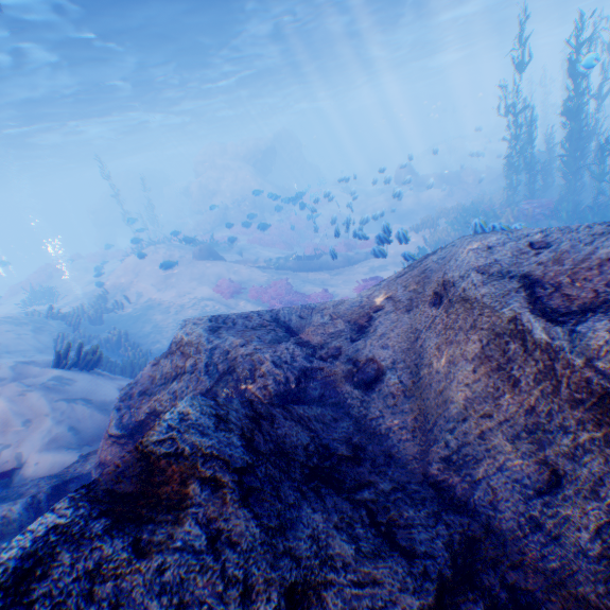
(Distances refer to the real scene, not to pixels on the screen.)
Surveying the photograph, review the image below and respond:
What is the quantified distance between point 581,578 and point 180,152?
75.7 meters

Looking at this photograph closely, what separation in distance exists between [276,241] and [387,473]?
2222 centimetres

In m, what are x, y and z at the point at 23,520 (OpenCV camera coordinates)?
(-3.40, 2.61, 4.10)

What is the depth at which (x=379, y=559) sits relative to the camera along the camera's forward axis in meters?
2.27

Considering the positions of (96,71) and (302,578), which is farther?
(96,71)

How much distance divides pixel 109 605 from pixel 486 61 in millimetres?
72414

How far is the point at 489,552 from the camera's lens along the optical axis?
2.45 m

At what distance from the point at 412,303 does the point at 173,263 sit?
1273 cm

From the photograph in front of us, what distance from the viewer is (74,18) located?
13.5 m

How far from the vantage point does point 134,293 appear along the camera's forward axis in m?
18.0

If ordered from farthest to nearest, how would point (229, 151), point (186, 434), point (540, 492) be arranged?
point (229, 151) → point (540, 492) → point (186, 434)

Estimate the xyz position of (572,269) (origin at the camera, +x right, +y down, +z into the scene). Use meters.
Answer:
(2.59, -0.34, 3.27)

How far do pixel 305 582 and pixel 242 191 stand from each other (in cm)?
3353

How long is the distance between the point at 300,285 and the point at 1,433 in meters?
12.8

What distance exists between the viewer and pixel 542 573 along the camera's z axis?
2.34m

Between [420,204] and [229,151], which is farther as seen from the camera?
[229,151]

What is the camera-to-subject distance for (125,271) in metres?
19.8

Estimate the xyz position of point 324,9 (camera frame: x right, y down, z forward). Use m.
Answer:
(1.05, -16.15, 18.76)

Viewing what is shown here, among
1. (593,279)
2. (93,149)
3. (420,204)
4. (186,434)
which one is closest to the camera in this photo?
(186,434)

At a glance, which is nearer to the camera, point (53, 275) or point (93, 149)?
point (53, 275)

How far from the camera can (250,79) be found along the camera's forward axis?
28595mm

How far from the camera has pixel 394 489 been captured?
2831mm

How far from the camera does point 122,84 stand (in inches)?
864
